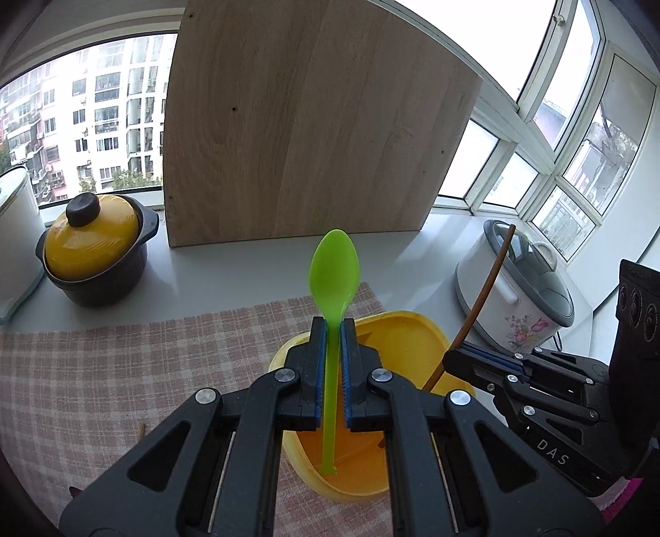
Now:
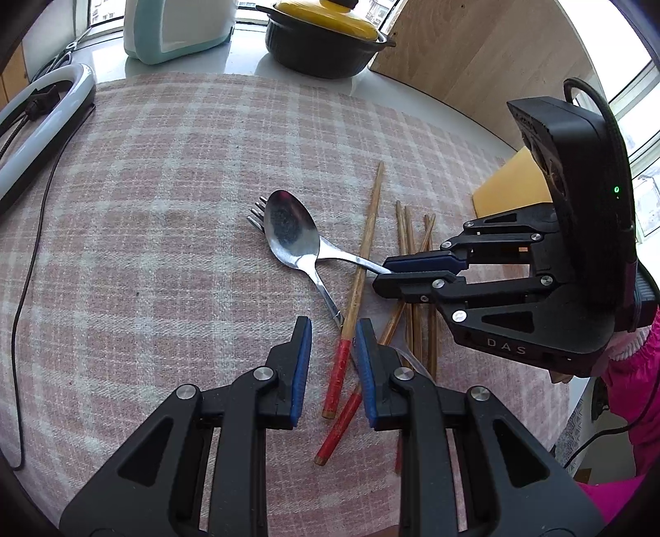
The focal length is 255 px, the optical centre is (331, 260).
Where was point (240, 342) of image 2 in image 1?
out of view
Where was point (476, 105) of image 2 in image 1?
[321, 218]
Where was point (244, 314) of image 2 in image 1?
out of view
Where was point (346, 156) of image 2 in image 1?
[118, 425]
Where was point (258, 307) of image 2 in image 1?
out of view
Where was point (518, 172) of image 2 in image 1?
hidden
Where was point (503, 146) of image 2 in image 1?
[381, 245]
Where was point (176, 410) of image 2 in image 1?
on the gripper
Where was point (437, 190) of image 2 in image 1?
hidden
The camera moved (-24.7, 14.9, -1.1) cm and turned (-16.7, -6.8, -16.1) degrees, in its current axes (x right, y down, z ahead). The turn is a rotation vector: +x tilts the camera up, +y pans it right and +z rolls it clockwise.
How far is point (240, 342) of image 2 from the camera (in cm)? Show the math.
Match in image 1: out of view, so can't triangulate
Depth by eye ≈ 13.3 cm
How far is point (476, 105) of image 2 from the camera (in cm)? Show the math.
Match in image 1: (321, 218)
Lens distortion: too large to triangulate
Depth by eye ≈ 41.3 cm
